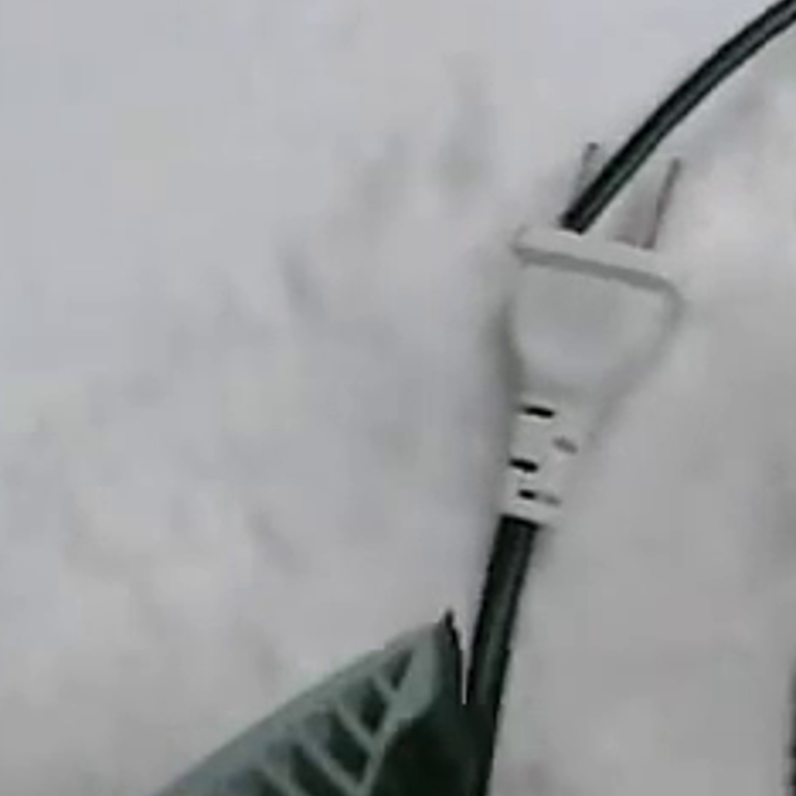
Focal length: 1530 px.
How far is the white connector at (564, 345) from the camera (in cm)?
19.5
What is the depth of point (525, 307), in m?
0.20
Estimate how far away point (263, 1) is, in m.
0.24
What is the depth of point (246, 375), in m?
0.22
